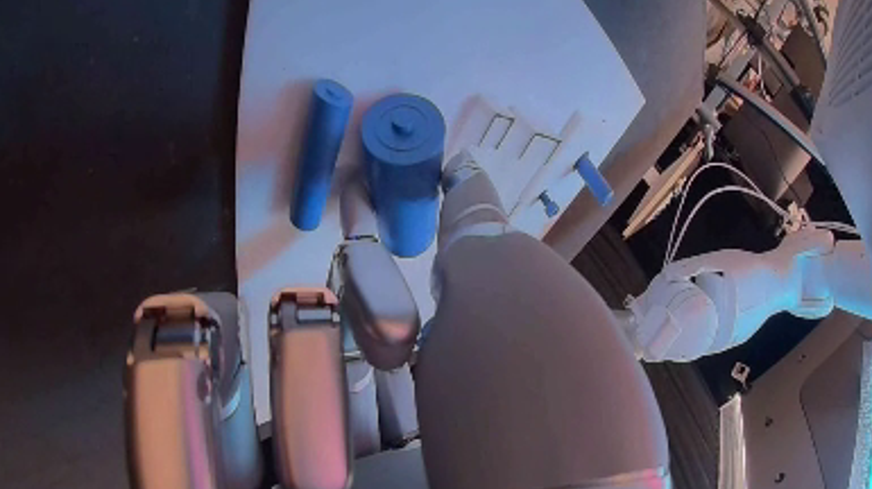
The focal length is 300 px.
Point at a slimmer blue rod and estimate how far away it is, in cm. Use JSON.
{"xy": [318, 150], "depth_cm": 9.8}
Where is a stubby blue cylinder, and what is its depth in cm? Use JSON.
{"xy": [406, 159], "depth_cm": 10.7}
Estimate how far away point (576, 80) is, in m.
0.18
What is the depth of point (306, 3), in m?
0.07
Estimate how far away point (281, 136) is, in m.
0.10
